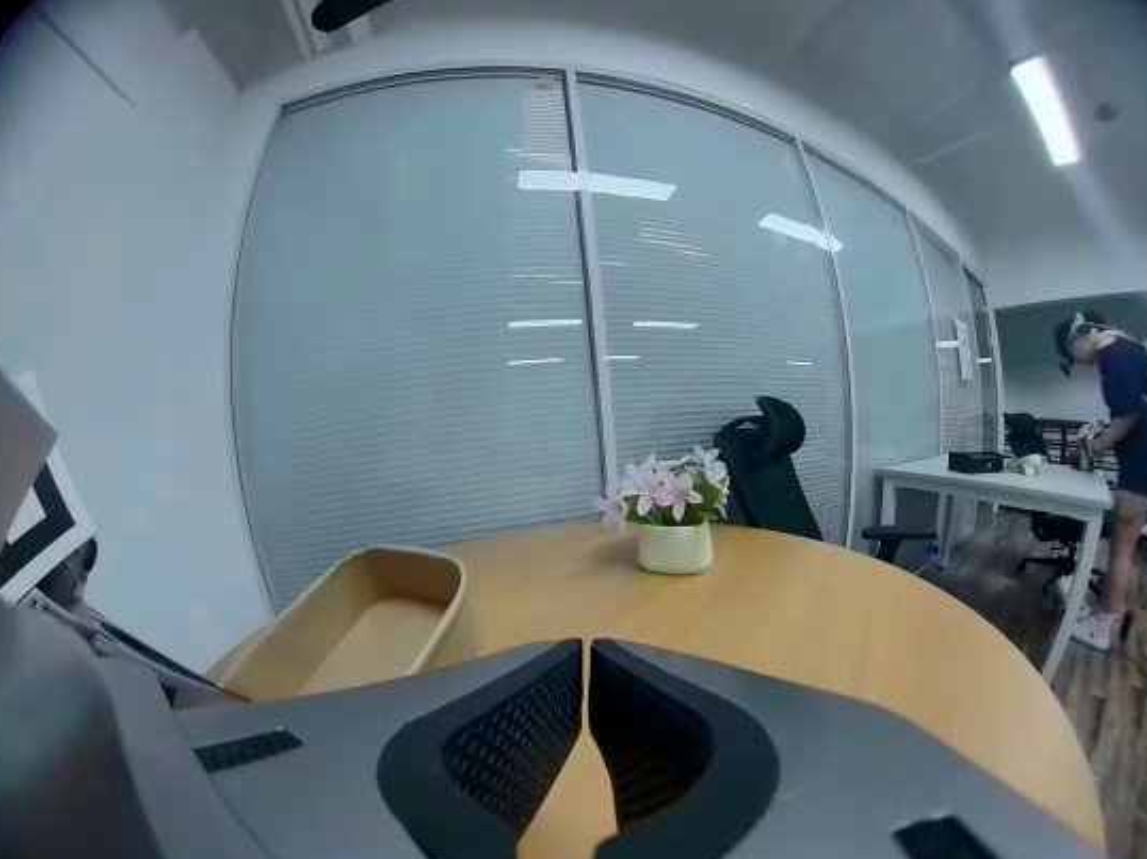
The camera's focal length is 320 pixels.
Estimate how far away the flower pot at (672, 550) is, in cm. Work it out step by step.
Physical size ≈ 11.6 cm
Edges: (638, 550), (710, 548)
Apparent size = √((710 - 638)² + (550 - 548)²) = 72 px
Depth = focal length × physical size / apparent size = 320 × 11.6 / 72 = 51.6 cm
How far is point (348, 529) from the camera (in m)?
0.750
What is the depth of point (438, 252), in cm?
71.4
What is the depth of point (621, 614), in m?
0.393
